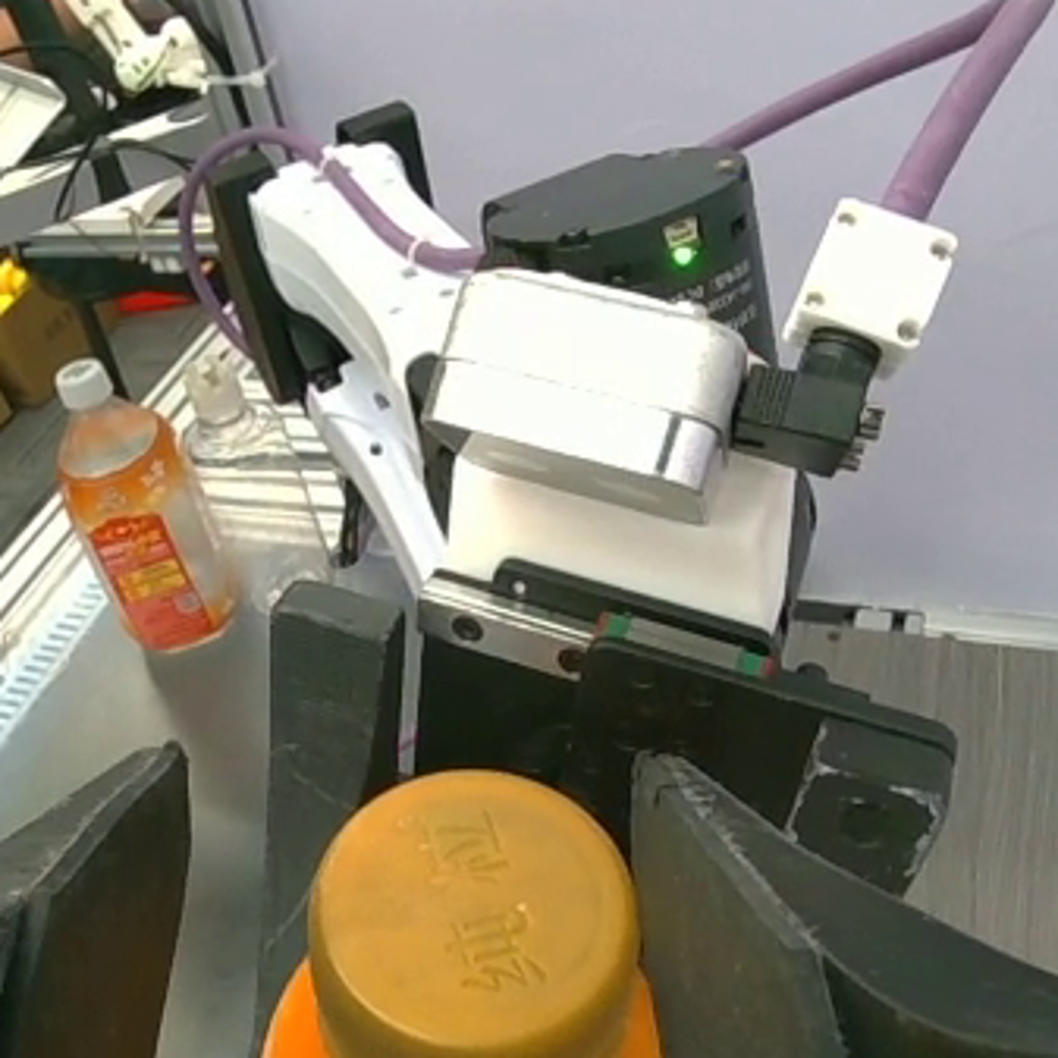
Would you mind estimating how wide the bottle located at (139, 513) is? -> around 7.8 cm
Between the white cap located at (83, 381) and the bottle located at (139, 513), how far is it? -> around 8.6 cm
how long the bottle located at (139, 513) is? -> around 19.9 cm
